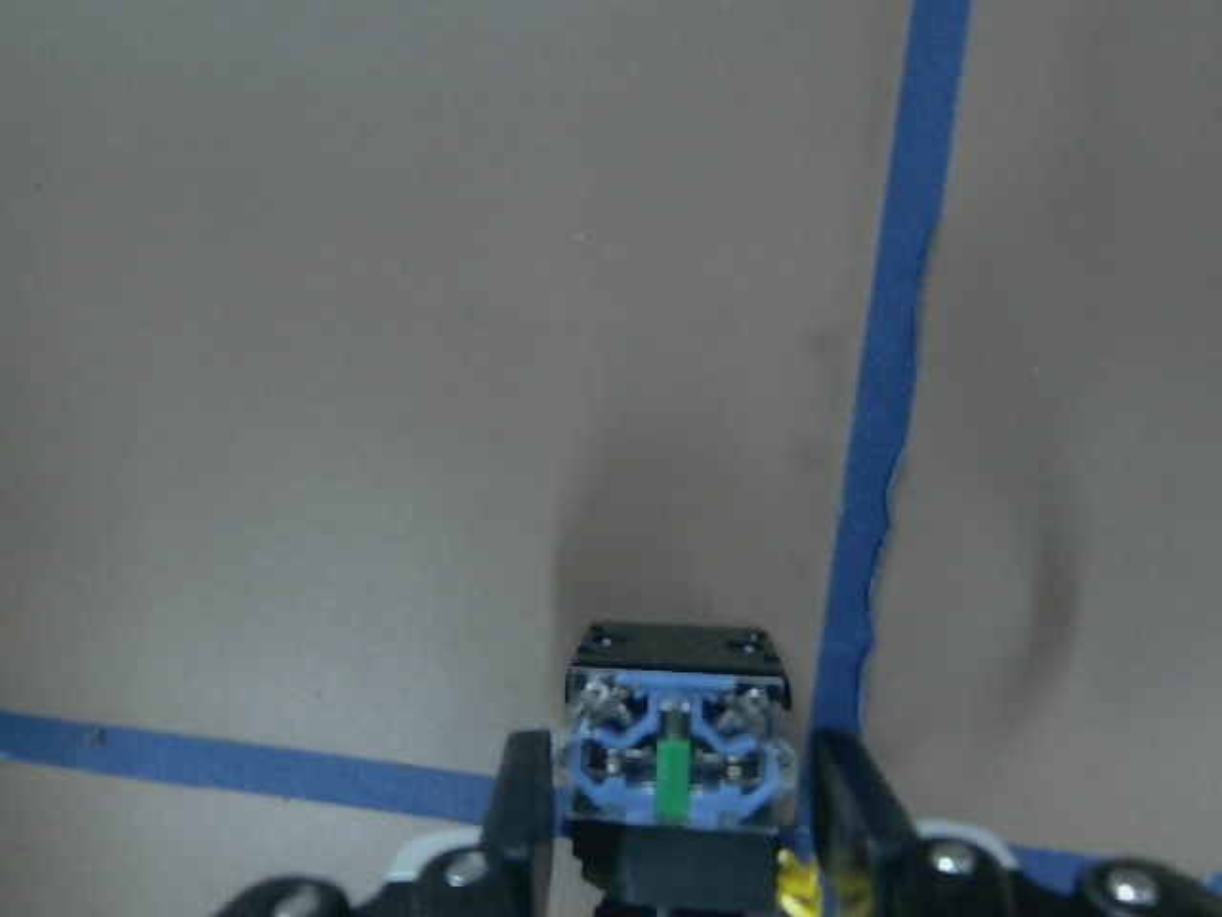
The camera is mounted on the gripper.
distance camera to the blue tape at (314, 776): 6.6 in
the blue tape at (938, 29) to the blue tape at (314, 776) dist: 6.8 in
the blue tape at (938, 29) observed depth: 5.8 in
